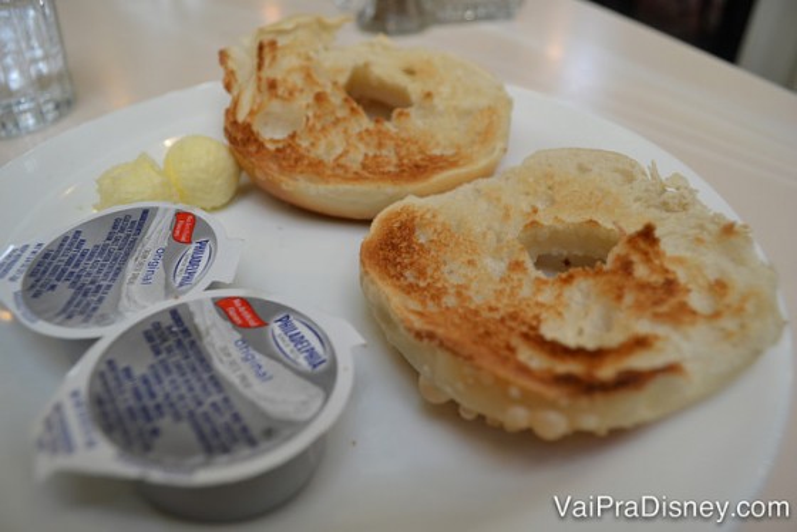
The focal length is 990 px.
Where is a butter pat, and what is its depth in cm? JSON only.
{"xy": [177, 177], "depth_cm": 28.6}
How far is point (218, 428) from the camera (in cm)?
20.6
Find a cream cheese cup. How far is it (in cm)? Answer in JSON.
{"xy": [205, 403], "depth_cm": 21.1}
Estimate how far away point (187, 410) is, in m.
0.209
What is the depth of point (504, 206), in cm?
26.7
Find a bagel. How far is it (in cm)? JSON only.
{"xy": [568, 295], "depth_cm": 23.8}
